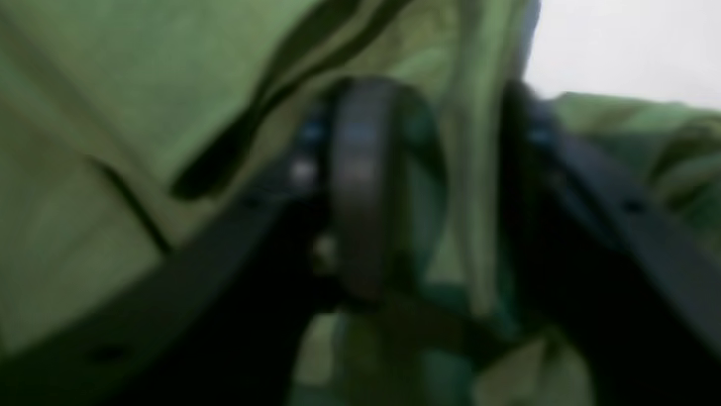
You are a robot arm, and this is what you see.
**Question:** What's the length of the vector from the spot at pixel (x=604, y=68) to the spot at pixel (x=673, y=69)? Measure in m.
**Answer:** 0.014 m or so.

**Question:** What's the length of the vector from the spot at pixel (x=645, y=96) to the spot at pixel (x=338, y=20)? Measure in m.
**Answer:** 0.069 m or so.

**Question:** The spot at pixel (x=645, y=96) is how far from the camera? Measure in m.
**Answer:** Somewhere near 0.105 m.

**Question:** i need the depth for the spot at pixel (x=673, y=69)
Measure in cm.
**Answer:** 10.2 cm, roughly.

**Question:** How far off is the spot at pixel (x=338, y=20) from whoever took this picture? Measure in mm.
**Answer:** It's 121 mm away.

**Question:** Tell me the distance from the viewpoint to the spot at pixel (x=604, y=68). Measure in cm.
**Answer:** 10.7 cm from the camera.

